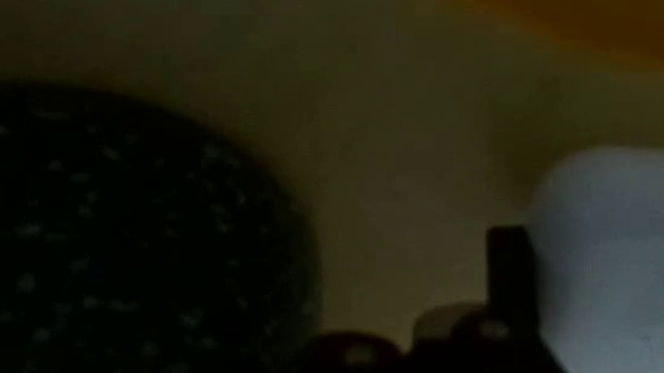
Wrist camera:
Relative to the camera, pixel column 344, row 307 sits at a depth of 20.1 cm.
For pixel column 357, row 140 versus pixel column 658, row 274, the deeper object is pixel column 357, row 140.
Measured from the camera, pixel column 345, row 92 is 15.5 cm away.
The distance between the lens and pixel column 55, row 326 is 12.1 cm.
